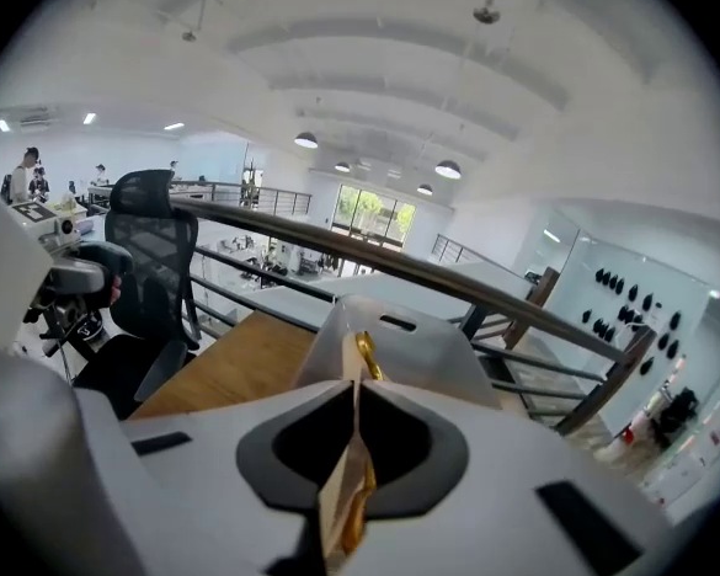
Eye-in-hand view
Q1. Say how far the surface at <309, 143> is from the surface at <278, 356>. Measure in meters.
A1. 4.46 meters

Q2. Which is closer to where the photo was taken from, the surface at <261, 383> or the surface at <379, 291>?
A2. the surface at <261, 383>

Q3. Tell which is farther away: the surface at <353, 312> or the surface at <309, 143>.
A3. the surface at <309, 143>

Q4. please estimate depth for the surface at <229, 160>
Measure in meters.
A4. 4.62 meters

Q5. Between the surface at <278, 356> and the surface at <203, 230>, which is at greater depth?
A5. the surface at <203, 230>

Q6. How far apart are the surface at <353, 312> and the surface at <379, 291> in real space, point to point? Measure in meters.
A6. 1.80 meters

